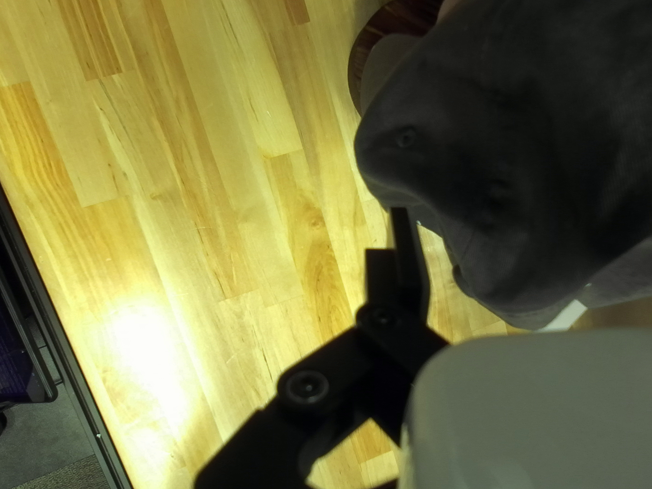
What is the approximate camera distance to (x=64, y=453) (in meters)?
0.769

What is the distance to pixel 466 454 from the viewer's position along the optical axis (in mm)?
61

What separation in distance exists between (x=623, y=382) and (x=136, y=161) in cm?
48.9

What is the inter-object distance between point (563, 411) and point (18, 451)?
0.908m

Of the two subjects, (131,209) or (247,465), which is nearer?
(247,465)

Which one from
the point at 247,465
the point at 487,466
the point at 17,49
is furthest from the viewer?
the point at 17,49

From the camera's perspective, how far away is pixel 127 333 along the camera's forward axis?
494 mm

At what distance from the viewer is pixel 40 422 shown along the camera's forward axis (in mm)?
755

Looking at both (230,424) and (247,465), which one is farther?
(230,424)

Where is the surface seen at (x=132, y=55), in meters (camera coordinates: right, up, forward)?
(-0.189, 0.186, 0.478)

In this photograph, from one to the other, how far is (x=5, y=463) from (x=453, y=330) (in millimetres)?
717

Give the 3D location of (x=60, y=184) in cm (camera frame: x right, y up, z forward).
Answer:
(-25.7, 5.8, 47.2)

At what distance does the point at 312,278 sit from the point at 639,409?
0.471 metres

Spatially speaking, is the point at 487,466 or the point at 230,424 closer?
the point at 487,466

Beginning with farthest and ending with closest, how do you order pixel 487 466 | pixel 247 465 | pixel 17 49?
pixel 17 49, pixel 247 465, pixel 487 466

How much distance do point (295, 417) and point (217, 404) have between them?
0.459 metres

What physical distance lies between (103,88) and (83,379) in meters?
0.290

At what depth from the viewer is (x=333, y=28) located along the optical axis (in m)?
0.520

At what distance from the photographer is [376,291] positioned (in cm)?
11.7

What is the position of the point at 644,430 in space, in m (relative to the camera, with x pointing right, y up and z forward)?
(0.041, -0.024, 0.061)

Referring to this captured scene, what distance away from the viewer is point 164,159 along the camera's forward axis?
0.491 metres

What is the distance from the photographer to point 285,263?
520mm

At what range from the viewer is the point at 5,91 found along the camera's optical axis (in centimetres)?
45.6
